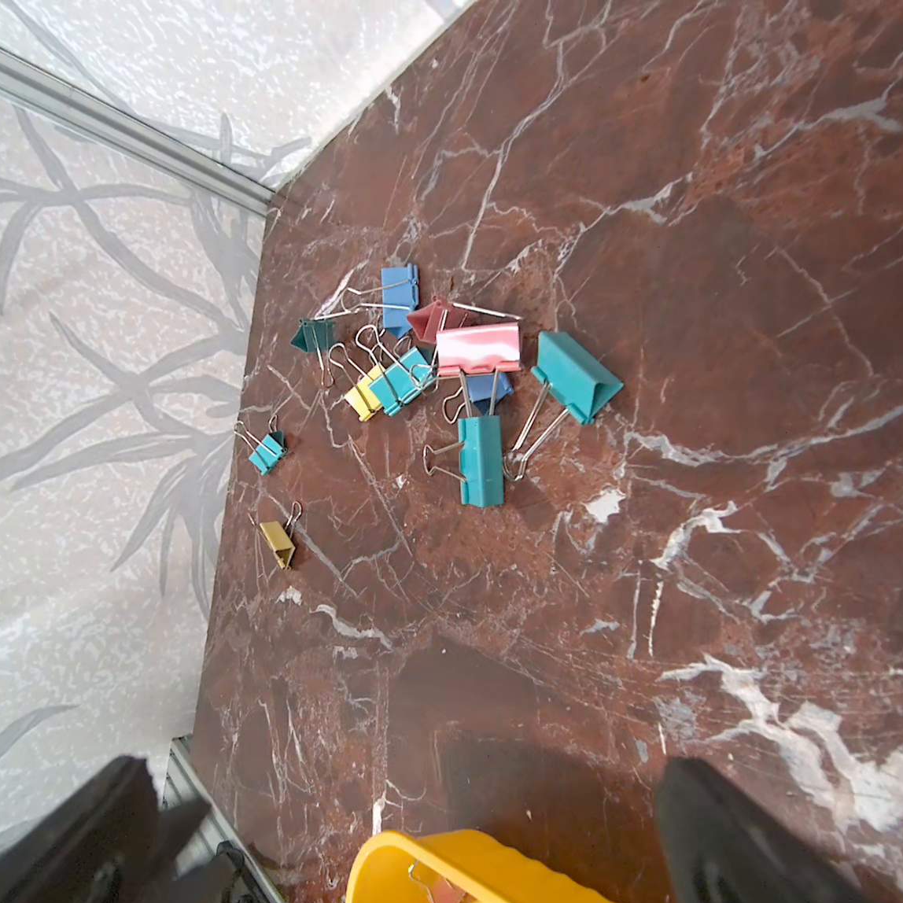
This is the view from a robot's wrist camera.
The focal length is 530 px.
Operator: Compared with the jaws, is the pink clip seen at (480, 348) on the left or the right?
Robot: right
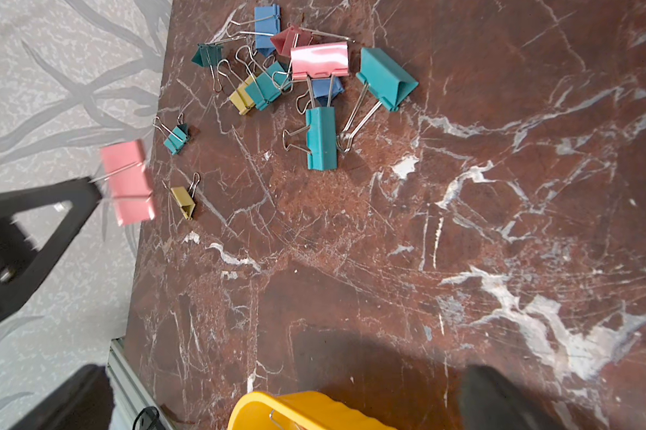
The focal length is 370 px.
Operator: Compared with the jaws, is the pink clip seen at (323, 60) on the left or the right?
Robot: right
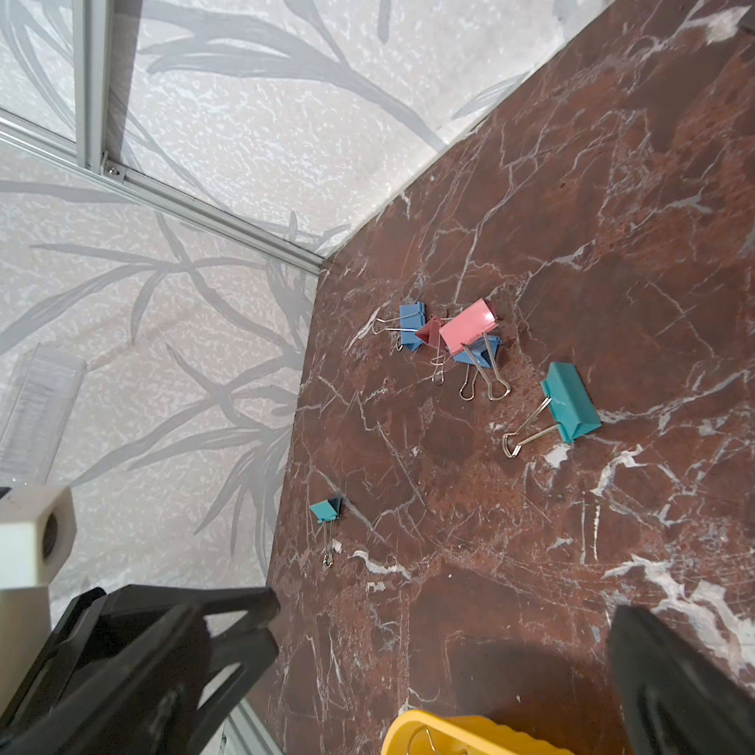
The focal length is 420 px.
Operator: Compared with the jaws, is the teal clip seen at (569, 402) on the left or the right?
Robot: right
